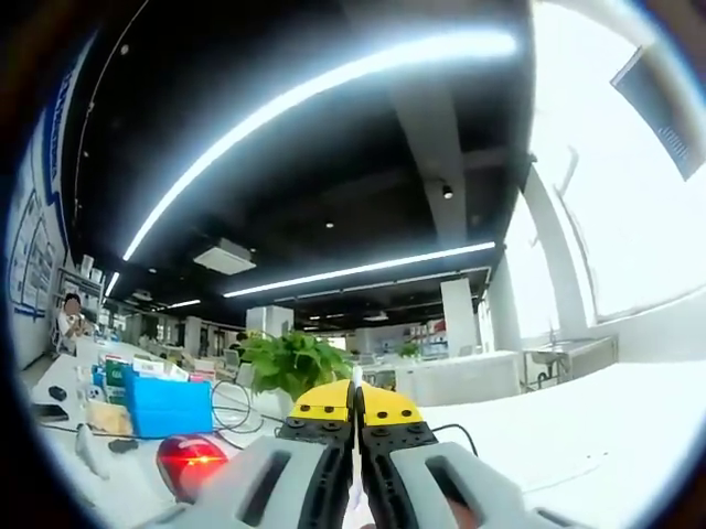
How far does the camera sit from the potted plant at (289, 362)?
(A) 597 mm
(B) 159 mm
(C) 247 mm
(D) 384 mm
A
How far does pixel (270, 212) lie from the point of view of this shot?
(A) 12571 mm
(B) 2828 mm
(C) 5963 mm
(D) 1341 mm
B
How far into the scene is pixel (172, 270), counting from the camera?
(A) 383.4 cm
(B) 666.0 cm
A
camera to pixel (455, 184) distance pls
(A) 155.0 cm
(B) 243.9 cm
B
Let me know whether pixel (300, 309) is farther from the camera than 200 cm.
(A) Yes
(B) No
A
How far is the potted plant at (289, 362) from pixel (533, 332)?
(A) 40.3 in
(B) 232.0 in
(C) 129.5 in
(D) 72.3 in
C
